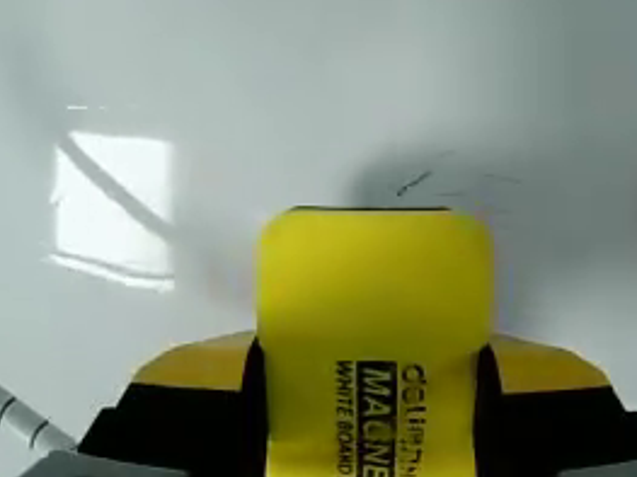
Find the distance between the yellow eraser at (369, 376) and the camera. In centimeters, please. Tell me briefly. I'd say 10.1 cm.
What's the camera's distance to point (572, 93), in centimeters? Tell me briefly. It's roughly 15.3 cm from the lens.
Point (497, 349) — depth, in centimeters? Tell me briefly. Around 9.8 cm.
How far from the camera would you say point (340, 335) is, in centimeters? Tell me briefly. About 10.1 cm.
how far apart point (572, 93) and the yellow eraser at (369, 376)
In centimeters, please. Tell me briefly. Just about 11.9 cm.
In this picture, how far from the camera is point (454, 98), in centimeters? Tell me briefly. Looks like 15.5 cm.
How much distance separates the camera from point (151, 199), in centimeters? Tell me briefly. Somewhere near 16.7 cm.
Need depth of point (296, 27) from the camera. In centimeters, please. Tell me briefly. Around 15.2 cm.
